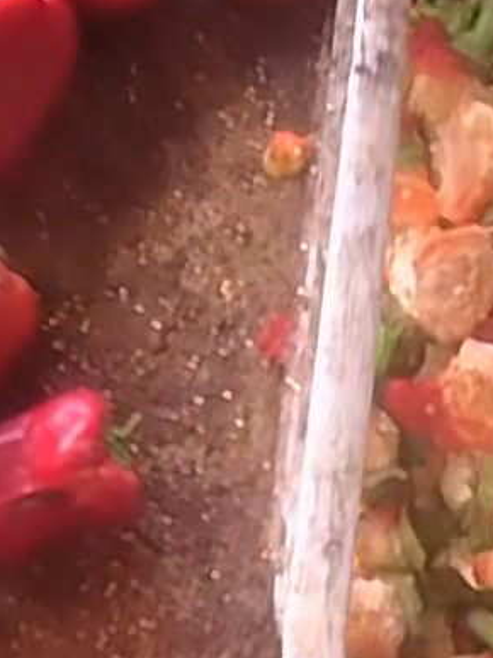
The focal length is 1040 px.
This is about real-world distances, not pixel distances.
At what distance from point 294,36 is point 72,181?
157 mm

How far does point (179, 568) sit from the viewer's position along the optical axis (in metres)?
0.554

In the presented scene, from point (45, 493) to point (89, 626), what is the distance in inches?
2.74

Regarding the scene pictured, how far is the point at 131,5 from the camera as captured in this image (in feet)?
1.895

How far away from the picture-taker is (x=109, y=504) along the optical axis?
1.822 feet

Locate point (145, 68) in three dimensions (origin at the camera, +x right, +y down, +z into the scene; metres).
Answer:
(-0.060, -0.155, 0.606)

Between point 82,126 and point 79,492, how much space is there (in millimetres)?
206

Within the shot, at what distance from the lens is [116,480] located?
560 mm

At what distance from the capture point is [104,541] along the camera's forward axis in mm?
550

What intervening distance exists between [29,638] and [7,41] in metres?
0.308

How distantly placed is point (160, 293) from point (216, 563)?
150 mm

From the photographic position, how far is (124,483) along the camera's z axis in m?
0.561

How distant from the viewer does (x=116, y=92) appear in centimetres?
60.1

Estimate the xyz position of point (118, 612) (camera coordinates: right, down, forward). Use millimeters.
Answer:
(-66, 143, 545)

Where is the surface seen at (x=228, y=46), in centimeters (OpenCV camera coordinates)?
(-1.1, -17.0, 61.3)

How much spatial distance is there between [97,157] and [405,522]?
0.293 meters

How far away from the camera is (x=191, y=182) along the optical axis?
60.2 cm

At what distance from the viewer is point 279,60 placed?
608mm
